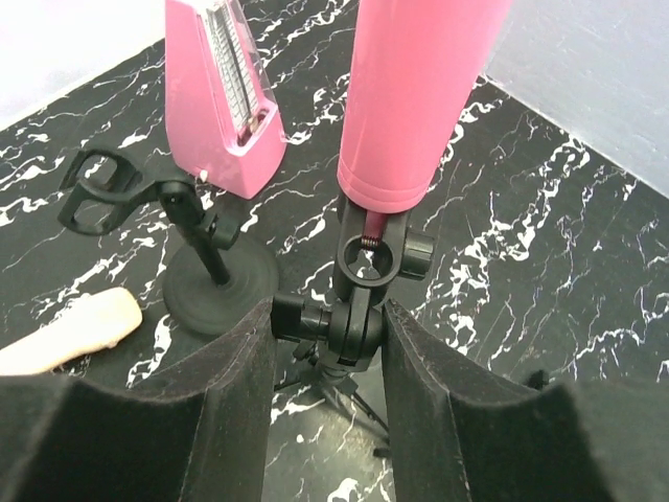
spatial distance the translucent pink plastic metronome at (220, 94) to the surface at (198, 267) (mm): 161
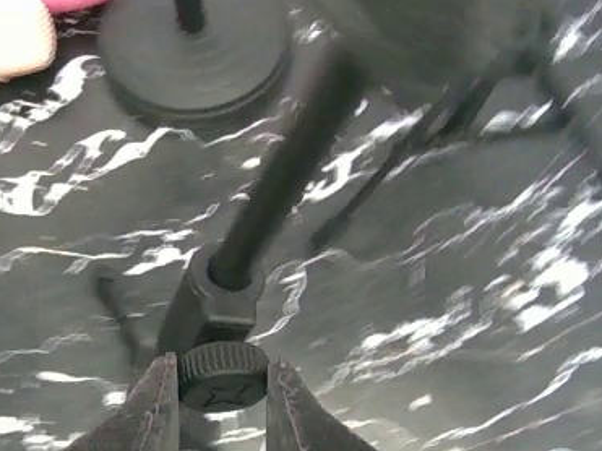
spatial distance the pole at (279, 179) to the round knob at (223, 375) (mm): 46
